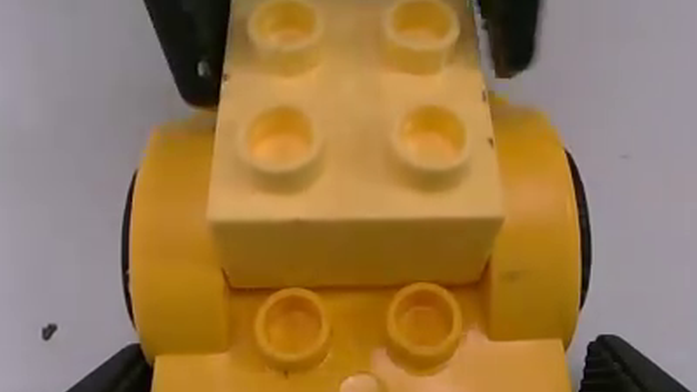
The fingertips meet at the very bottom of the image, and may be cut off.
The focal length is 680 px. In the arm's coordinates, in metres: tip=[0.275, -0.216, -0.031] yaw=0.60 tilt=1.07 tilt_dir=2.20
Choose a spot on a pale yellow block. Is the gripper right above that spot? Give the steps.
Pale yellow block: at (318, 202)
Going straight down, the gripper lands at: (373, 378)
Error right in the image ≈ -0.004 m
Error up in the image ≈ 0.010 m
Image right, in the arm's axes = (cos(yaw), sin(yaw)) = (cos(0.60), sin(0.60)) = (0.825, 0.565)
Image up, in the arm's axes = (-sin(yaw), cos(yaw)) = (-0.565, 0.825)
Move = error right × image right + error up × image up = -0.004 × (0.825, 0.565) + 0.010 × (-0.565, 0.825) = (-0.009, 0.006) m
Goal = tip + move = (0.275, -0.216) + (-0.009, 0.006) = (0.266, -0.210) m
Distance to move = √((-0.009)² + 0.006²) = 0.011 m
Lined up (within 0.02 m)? 0.011 < 0.02, so yes
